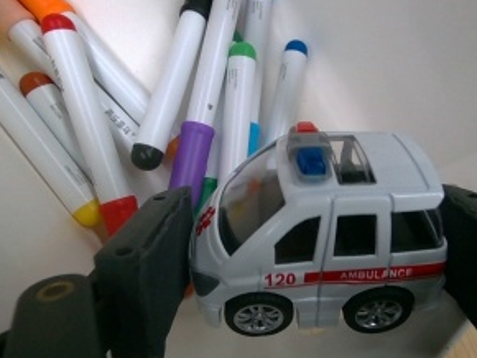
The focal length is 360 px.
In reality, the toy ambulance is 0.060 m wide.
